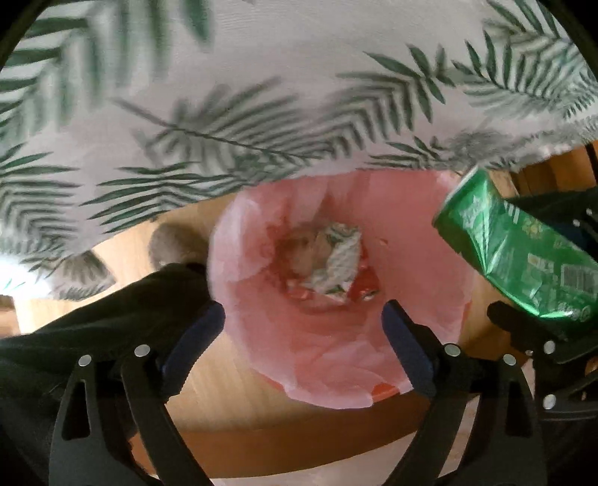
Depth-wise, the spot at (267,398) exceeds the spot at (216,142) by 15.3 in.
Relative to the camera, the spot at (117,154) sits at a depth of 3.0 in.
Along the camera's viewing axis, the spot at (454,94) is 3.3 in out.
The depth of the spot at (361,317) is 15.6 in.
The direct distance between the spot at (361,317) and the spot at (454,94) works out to 15.0 in.
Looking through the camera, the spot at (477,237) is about 3.6 in away.
